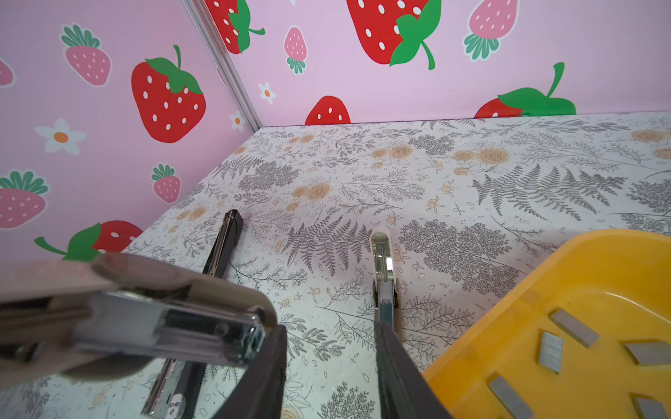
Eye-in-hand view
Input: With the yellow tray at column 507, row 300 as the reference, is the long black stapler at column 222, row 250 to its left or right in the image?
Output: left
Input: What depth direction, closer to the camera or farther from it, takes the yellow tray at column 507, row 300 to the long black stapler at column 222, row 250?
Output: farther
